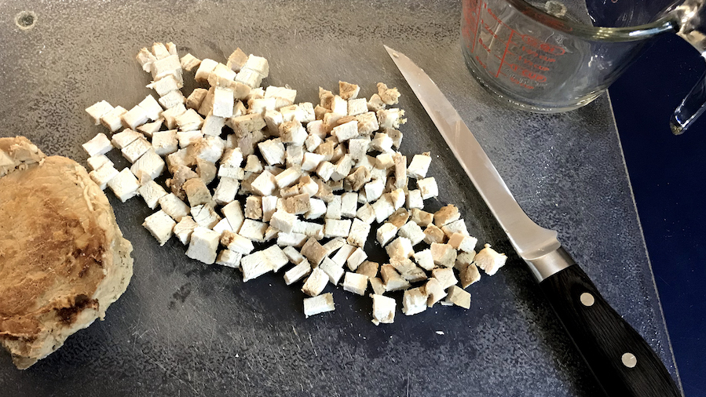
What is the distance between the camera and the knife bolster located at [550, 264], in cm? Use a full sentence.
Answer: From the lens, the knife bolster located at [550, 264] is about 46.5 cm away.
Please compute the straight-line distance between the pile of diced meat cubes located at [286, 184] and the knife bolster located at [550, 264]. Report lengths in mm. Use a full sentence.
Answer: The actual distance between the pile of diced meat cubes located at [286, 184] and the knife bolster located at [550, 264] is close to 137 mm.
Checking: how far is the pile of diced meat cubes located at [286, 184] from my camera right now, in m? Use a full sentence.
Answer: Relative to the camera, the pile of diced meat cubes located at [286, 184] sits at a depth of 0.485 m.
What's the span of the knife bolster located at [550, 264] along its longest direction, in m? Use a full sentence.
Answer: The maximum extent of the knife bolster located at [550, 264] is roughly 0.021 m.
